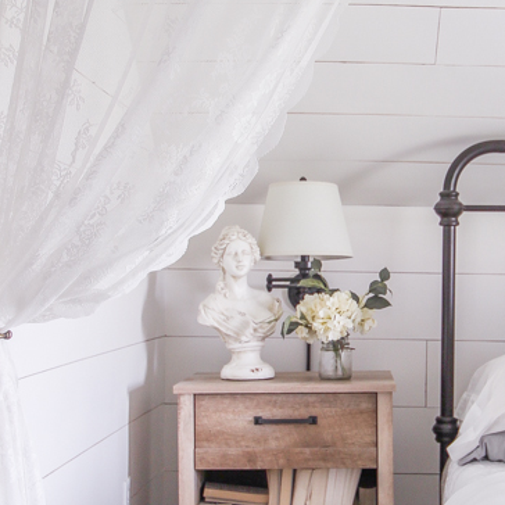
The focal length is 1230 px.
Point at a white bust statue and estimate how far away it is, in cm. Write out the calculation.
Pixel: (240, 307)
Edges: (232, 225), (247, 376)
Span in pixels = √((247 − 232)² + (376 − 225)²) = 152 px
Actual span ≈ 39.1 cm
Distance = focal length × actual span ÷ span in pixels = 1230 × 39.1 ÷ 152 = 316.4 cm
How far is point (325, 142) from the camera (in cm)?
325.4
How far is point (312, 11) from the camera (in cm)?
197.4
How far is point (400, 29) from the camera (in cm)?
296.5
